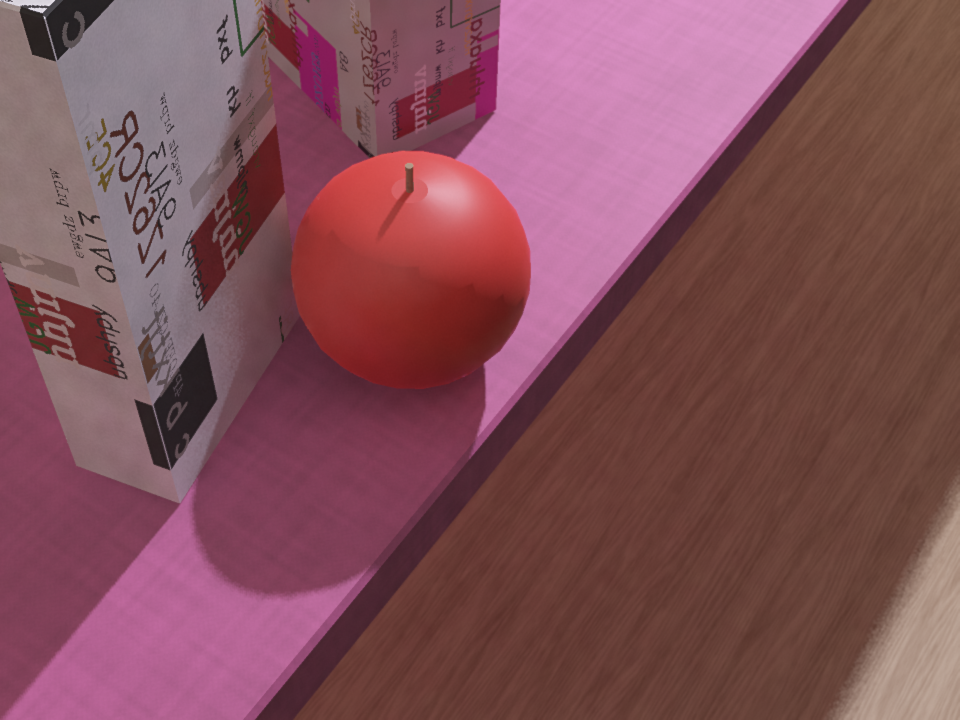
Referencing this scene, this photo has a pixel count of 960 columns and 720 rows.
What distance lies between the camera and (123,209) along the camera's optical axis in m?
0.332

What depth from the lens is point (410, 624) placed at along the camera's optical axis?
1.284 metres

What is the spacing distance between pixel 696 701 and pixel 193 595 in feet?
3.019

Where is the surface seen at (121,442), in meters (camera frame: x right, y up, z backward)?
(-0.109, -0.025, -0.405)

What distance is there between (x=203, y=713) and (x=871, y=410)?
1.193m

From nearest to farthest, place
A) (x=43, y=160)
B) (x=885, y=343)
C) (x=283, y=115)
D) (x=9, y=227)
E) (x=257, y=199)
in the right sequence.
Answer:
(x=43, y=160) → (x=9, y=227) → (x=257, y=199) → (x=283, y=115) → (x=885, y=343)

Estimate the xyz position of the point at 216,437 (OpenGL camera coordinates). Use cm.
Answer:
(-8.5, -2.5, -43.3)

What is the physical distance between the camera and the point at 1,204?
334 mm

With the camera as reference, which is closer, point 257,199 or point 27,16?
point 27,16

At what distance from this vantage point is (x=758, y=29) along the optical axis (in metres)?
0.580

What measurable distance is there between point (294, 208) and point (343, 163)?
30mm

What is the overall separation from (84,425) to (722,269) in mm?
1253

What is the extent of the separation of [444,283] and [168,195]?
9.0cm

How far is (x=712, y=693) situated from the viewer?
124.6cm

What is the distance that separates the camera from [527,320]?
0.473 meters

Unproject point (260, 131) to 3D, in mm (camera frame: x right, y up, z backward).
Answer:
(-65, 67, -393)

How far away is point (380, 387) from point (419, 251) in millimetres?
69

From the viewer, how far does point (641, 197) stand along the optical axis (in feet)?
1.685

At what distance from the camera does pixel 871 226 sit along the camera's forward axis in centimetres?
163.5

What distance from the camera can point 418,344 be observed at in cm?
40.8

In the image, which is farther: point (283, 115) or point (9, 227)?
point (283, 115)

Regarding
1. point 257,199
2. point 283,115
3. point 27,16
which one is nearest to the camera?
point 27,16

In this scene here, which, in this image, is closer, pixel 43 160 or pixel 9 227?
pixel 43 160
